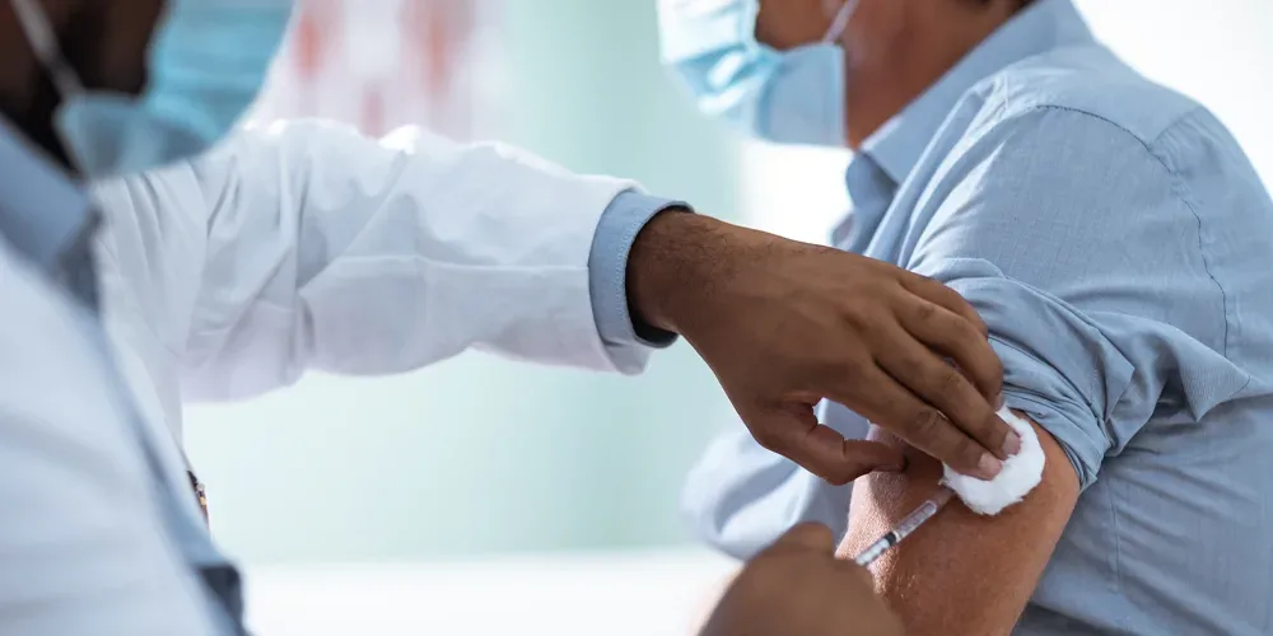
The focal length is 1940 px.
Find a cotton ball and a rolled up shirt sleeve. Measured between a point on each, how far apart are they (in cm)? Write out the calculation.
Cotton ball: pixel (1007, 478), depth ~ 102.9 cm
Rolled up shirt sleeve: pixel (1078, 276), depth ~ 108.0 cm
Difference in the image plane ~ 11.9 cm
Depth difference = 108.0 - 102.9 = 5.1 cm
Total distance = sqrt(difference in the image plane**2 + depth difference**2) = sqrt(11.9**2 + 5.1**2) = 12.9 cm
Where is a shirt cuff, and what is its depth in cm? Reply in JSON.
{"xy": [615, 279], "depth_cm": 120.8}
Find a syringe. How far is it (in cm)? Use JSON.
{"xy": [905, 527], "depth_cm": 105.4}
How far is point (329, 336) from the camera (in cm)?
127.4
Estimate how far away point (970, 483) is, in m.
1.03
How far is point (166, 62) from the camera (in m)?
0.98
